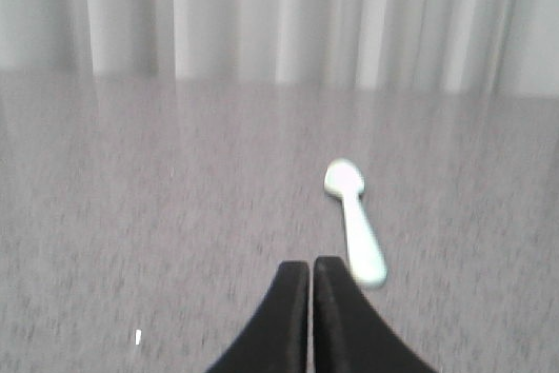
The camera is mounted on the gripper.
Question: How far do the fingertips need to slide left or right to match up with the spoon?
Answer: right by 3.7 cm

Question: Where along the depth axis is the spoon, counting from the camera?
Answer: 43.6 cm

